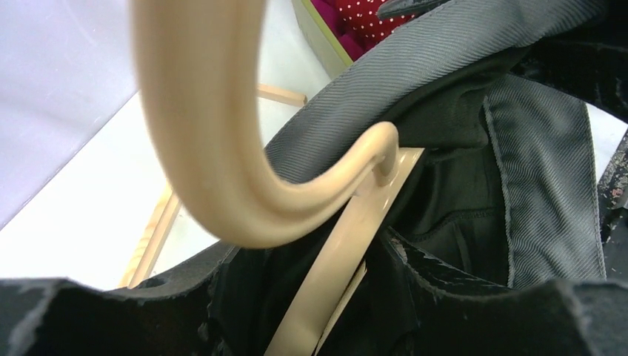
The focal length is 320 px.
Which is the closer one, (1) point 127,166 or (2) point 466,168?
(2) point 466,168

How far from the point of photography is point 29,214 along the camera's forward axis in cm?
51.0

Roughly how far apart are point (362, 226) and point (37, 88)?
21.11 inches

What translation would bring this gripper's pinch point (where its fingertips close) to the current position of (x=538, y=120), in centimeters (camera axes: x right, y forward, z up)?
(11.1, 0.9, 4.8)

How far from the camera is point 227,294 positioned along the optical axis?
0.079m

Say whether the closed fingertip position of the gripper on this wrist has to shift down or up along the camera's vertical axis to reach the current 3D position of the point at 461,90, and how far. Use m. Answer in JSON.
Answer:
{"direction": "up", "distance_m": 0.048}

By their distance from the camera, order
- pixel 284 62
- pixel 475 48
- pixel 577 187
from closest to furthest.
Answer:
pixel 475 48 < pixel 577 187 < pixel 284 62

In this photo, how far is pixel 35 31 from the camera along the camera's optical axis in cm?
40.0

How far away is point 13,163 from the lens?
1.533 ft

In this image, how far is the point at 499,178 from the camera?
0.169 meters

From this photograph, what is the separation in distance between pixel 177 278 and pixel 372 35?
36.7cm

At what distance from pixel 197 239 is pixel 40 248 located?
0.251 meters

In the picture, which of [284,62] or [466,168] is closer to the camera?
[466,168]

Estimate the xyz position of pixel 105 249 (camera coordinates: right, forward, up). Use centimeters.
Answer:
(-32.6, 48.4, -10.8)

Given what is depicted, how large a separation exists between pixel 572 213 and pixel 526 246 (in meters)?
0.026

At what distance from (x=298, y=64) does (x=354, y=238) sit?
50.1 cm

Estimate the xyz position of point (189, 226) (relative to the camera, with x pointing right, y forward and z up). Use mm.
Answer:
(-198, 486, -72)

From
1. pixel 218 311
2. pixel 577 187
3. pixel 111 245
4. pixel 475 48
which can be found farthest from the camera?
pixel 111 245

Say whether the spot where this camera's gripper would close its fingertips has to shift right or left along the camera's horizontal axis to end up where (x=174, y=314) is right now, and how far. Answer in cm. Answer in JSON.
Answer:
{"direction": "left", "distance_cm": 2.1}

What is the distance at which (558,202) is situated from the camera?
15.5cm

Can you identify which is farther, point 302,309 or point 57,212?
point 57,212

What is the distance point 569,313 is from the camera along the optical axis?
32 millimetres

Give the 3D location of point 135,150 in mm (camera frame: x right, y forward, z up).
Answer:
(-306, 531, 47)

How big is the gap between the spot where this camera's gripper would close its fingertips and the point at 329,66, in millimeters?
388

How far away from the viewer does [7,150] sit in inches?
17.69

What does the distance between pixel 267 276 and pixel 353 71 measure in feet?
0.272

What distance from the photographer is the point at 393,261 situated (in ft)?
0.295
